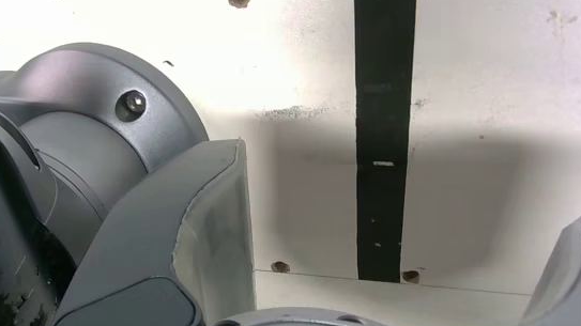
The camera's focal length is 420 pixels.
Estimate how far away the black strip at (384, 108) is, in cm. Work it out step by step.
Physical size: about 2.0 cm
Opposite edges: (356, 107), (409, 110)
Size in the image = sqrt((409 - 356)^2 + (110 - 107)^2) = 53 px
Distance = focal length * physical size / size in the image = 420 * 2.0 / 53 = 15.8 cm
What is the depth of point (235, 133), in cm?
18.2
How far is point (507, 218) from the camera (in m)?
0.17
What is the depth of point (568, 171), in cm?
15.4
